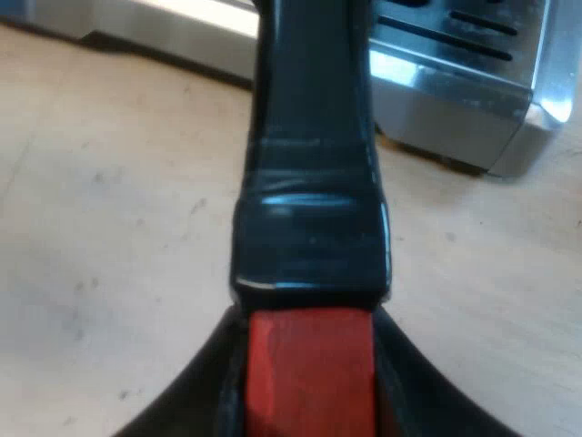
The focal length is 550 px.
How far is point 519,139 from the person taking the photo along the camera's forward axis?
0.268 m

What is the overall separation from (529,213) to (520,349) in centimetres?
7.4

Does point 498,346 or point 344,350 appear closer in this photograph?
point 344,350

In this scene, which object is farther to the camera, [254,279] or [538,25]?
[538,25]

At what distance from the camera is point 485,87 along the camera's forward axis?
0.854 ft

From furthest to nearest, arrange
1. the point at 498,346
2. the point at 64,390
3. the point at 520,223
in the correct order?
the point at 520,223, the point at 498,346, the point at 64,390

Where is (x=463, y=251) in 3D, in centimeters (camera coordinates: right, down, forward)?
(8.6, 1.2, 29.2)

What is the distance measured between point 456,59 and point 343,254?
0.666ft

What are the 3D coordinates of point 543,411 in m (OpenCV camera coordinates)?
(0.116, 0.087, 0.266)

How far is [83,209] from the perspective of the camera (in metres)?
0.285

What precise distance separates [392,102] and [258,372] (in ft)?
0.692

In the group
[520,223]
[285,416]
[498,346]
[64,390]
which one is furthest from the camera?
[520,223]

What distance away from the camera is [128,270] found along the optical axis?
0.905 ft

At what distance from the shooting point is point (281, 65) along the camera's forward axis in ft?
0.336

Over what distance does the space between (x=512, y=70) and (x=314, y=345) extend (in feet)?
0.722

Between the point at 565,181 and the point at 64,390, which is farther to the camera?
the point at 565,181

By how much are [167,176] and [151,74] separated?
6.4 cm

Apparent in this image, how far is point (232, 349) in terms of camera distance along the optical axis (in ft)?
0.294

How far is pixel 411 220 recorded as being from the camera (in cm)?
29.6

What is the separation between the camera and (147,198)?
0.290m

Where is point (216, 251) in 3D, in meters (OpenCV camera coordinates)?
(-0.042, 0.012, 0.282)

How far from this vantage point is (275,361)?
0.087 metres

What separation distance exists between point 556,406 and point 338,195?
228 millimetres
